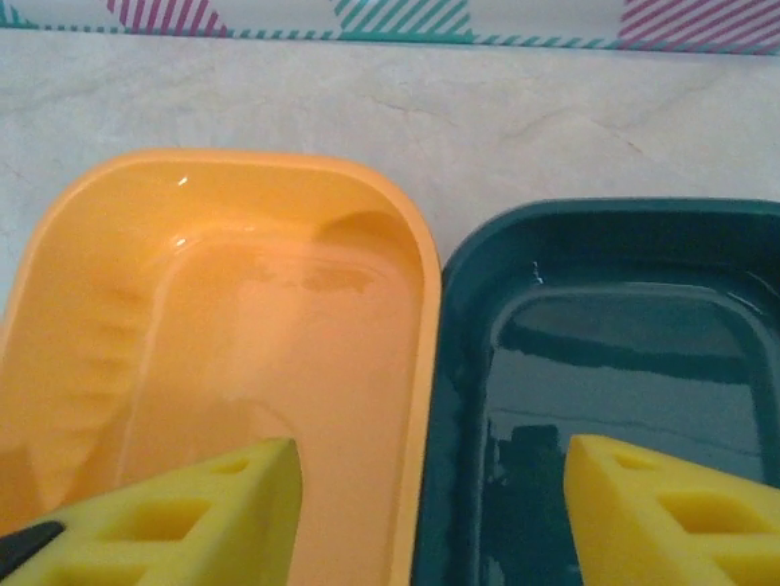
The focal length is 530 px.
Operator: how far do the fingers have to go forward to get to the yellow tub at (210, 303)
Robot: 17.5 centimeters
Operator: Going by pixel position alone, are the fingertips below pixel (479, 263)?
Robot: Yes
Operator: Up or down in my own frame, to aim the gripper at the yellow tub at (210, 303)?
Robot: Down
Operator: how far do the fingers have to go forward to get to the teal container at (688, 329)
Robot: 13.6 centimeters
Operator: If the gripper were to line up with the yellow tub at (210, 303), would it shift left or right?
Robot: Left
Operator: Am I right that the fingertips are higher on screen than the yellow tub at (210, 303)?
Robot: No
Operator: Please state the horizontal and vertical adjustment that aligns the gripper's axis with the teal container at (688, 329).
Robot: 12.0 centimeters to the right, 6.1 centimeters down
